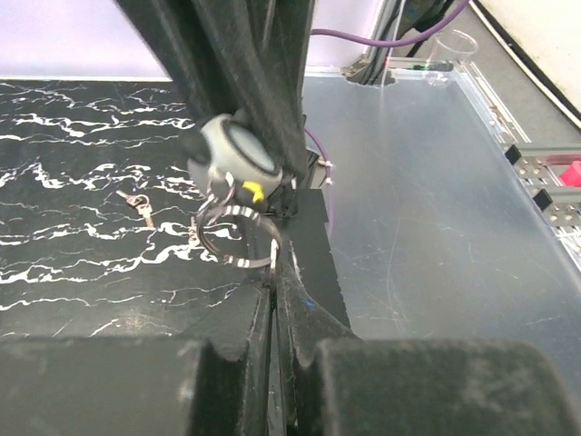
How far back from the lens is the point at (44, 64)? 28.0 in
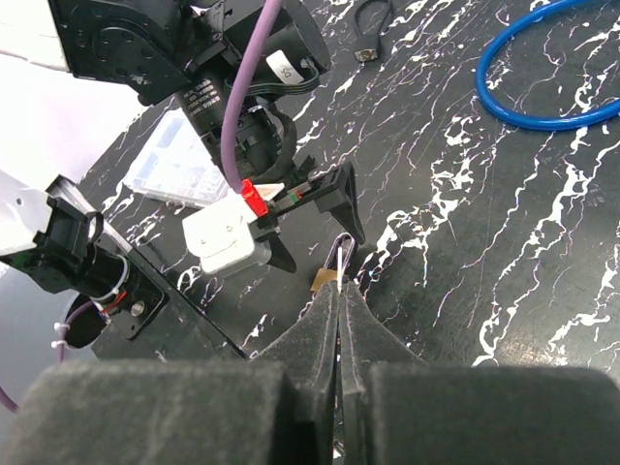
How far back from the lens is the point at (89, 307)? 23.4 in
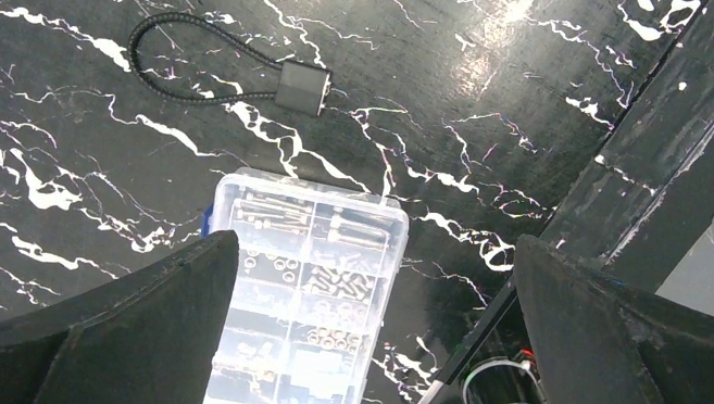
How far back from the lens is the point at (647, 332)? 2.9 in
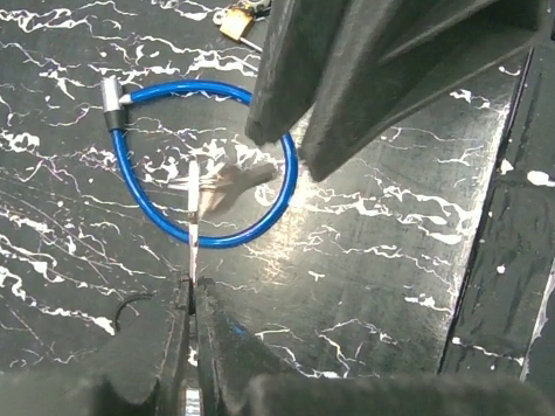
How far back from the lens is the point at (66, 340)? 21.9 in
